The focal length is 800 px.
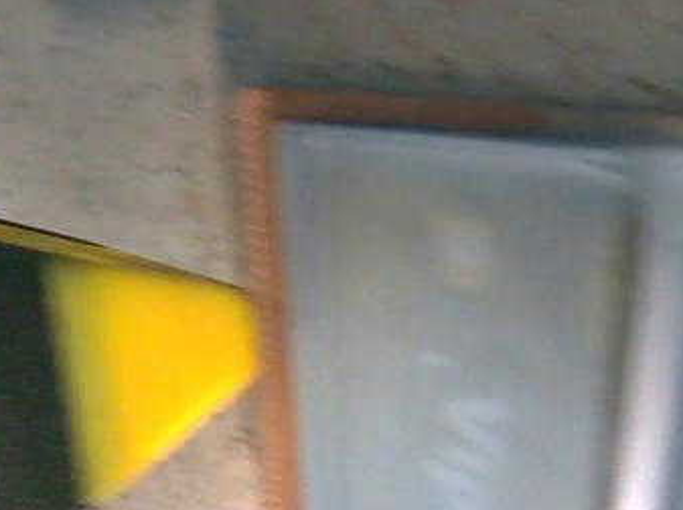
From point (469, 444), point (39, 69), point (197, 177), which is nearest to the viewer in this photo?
point (469, 444)

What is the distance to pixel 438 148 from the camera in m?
0.124

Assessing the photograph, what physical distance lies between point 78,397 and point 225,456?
0.287ft

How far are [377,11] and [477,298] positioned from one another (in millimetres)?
48

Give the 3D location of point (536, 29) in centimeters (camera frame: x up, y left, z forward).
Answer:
(3.2, -2.7, 11.4)

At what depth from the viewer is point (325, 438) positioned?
15.5 centimetres

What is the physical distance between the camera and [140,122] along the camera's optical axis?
6.80 inches

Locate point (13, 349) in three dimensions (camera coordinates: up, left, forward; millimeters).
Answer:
(-13, 44, 104)

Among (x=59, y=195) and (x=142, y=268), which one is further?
(x=59, y=195)

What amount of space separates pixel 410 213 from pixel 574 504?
0.052 meters

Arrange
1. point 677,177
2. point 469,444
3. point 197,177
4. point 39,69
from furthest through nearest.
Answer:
point 39,69 > point 197,177 > point 469,444 > point 677,177

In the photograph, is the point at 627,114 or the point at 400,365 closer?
the point at 627,114

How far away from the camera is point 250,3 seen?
0.474 feet

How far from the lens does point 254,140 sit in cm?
15.3

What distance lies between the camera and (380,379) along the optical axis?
141mm

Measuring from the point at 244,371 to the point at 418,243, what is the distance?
1.41 inches

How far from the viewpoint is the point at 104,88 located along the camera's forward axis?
177 mm

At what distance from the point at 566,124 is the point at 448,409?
0.163 ft

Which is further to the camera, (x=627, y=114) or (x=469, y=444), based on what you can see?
(x=469, y=444)

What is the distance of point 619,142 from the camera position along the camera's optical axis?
0.110 metres

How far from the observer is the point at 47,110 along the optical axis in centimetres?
19.3

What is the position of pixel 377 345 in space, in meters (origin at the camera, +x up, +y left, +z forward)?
(-0.016, -0.006, 0.139)

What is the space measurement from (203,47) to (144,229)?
0.158 ft
